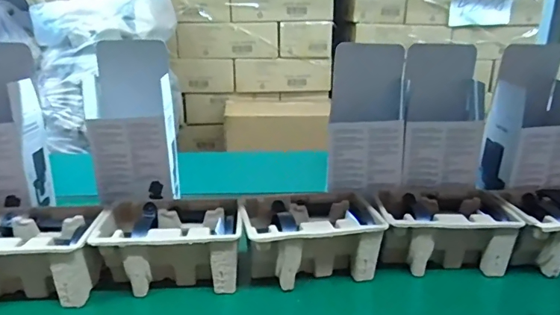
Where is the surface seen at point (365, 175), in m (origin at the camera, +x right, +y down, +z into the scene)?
(0.168, 0.035, 0.834)

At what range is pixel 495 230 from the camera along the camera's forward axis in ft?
2.33

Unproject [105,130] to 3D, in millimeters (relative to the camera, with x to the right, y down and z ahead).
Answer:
(-347, -54, 843)

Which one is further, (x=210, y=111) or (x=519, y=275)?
(x=210, y=111)

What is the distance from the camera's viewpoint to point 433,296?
71.4cm

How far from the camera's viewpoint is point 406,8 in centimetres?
202.7

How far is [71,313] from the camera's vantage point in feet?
2.08

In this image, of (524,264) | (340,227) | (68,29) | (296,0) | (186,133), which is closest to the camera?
(340,227)

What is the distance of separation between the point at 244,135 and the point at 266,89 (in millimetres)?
404

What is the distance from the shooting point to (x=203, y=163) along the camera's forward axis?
1441 mm

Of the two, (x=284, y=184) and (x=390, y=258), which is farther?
(x=284, y=184)

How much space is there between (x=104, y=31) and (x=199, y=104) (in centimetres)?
68.7

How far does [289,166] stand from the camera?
137.3 cm

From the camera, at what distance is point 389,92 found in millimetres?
893

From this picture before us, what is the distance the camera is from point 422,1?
6.461ft

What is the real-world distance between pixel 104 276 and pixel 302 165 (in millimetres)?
756

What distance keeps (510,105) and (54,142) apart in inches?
63.29

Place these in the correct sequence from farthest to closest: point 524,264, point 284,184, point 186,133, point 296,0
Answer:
1. point 186,133
2. point 296,0
3. point 284,184
4. point 524,264

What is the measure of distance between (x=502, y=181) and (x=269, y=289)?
52.4 centimetres

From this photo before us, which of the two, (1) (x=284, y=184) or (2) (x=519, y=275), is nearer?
(2) (x=519, y=275)

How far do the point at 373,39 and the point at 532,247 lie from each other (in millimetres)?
1613

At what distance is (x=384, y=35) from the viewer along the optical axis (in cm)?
205.3

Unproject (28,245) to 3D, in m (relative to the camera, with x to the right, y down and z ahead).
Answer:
(-0.358, 0.125, 0.603)
